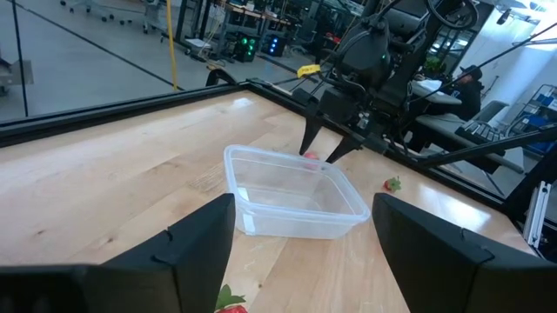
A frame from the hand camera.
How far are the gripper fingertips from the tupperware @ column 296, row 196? 30.5cm
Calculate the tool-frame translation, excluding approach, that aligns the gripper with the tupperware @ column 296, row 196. right 1.2cm and down 13.6cm
